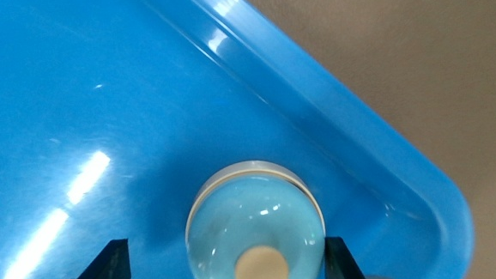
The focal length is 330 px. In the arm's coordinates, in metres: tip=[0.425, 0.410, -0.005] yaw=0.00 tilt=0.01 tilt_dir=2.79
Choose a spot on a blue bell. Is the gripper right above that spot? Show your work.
Blue bell: at (256, 251)
Spot straight below the gripper: (227, 244)
Gap right in the image ≈ 0.013 m
Gap up in the image ≈ 0.015 m, after correcting for the viewing angle (in raw pixels, the point is below the landing spot)
Image right, in the arm's axes = (cos(yaw), sin(yaw)) = (cos(0.00), sin(0.00)) = (1.000, 0.000)
Image up, in the arm's axes = (-sin(yaw), cos(yaw)) = (0.000, 1.000)
Move = gap right × image right + gap up × image up = 0.013 × (1.000, 0.000) + 0.015 × (0.000, 1.000) = (0.013, 0.015) m
Goal = tip + move = (0.425, 0.410) + (0.013, 0.015) = (0.438, 0.425) m
Length of the move = √(0.013² + 0.015²) = 0.01985 m
Lined up (within 0.02 m)? 0.01985 < 0.02, so yes
